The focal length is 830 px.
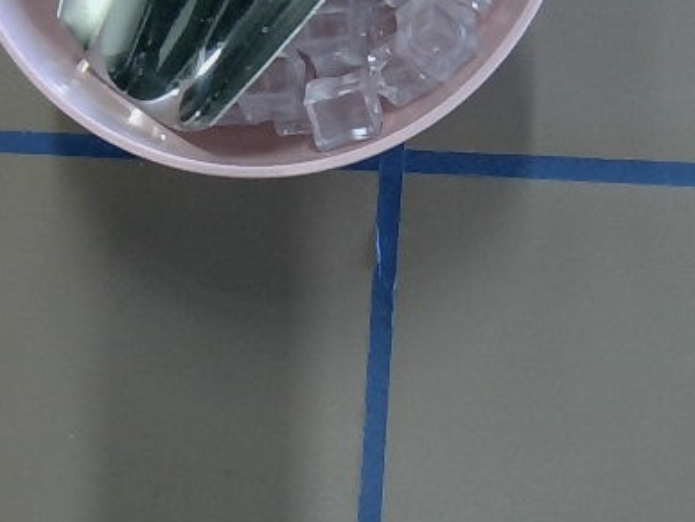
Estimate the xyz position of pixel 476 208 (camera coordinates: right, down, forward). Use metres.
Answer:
(0.055, -0.022, 0.356)

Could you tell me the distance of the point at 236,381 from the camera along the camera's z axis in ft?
1.187

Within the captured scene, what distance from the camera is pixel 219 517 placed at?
0.362 m

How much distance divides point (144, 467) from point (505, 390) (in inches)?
6.34

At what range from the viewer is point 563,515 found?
1.163 feet

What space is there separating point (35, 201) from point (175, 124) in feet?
0.349

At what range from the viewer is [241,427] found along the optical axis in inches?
14.24

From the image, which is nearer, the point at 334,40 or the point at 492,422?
the point at 334,40

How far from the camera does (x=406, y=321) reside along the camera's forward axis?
1.174 ft

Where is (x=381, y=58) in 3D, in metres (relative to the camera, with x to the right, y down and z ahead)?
(0.013, -0.075, 0.307)

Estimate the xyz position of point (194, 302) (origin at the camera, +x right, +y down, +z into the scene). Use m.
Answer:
(-0.067, 0.018, 0.363)

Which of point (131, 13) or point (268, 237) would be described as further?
point (268, 237)

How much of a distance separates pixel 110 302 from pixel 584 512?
224 mm

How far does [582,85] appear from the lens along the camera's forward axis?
353 millimetres

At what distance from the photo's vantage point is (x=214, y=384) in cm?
36.2

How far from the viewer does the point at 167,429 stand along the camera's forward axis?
36.3 cm

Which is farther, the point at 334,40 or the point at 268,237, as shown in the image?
the point at 268,237

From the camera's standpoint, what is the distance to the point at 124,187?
14.35 inches

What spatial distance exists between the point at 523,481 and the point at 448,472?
3.2 cm

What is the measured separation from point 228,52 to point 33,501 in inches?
8.62

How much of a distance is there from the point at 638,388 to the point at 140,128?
22.9 centimetres
